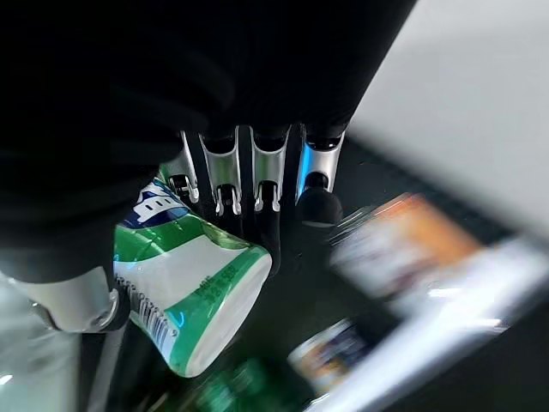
**Question:** What's the z-distance of the surface at x=116, y=311 from the camera? Answer in centimeters.
**Answer:** That's 9.6 cm.

**Question:** How far back from the lens is the surface at x=72, y=325? Answer in centimeters.
**Answer:** The camera is 8.2 cm from the surface at x=72, y=325.

**Question:** Give me the depth of the surface at x=242, y=75. Answer in centimeters.
**Answer:** It's 6.5 cm away.

**Question:** Say how far the surface at x=314, y=215 is from the surface at x=116, y=311. Answer in centimeters.
**Answer:** Estimated: 8.7 cm.

**Question:** For this image, determine the depth of the surface at x=160, y=183. Answer in centimeters.
**Answer:** 13.2 cm.

**Question:** What's the camera depth reading for the surface at x=97, y=227? Answer in centimeters.
**Answer:** 5.8 cm from the camera.

